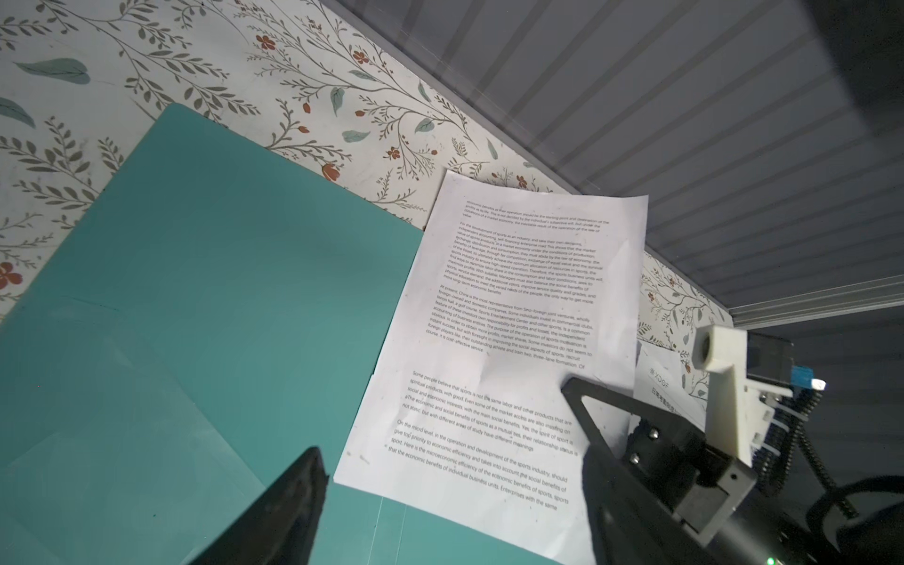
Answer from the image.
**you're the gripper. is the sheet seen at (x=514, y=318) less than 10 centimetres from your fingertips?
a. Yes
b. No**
b. No

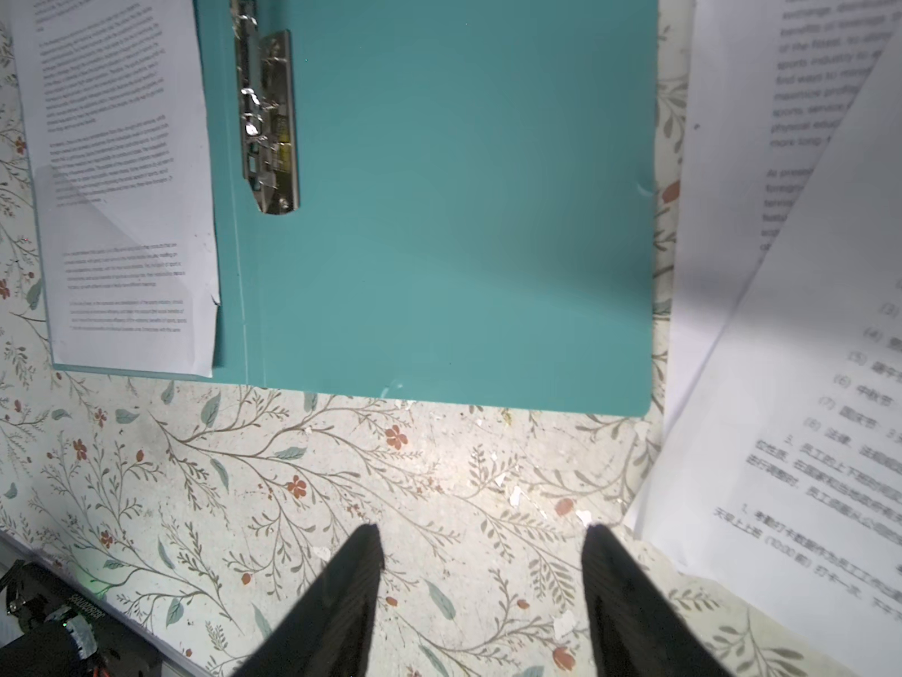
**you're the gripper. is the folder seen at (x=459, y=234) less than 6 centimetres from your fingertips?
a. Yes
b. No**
b. No

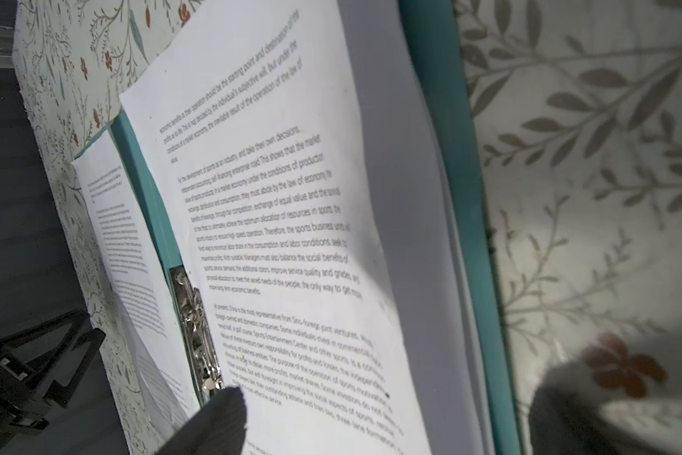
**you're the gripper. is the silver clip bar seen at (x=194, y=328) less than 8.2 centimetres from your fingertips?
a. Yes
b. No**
b. No

